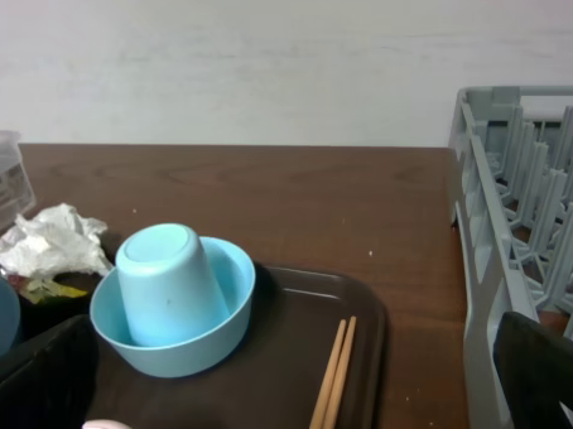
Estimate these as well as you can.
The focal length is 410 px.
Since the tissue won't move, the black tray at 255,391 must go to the left in the image to meet it.
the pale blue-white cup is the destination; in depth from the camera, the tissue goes closer
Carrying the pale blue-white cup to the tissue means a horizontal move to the left in the frame.
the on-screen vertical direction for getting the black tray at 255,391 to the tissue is up
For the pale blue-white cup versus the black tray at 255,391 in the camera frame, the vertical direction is up.
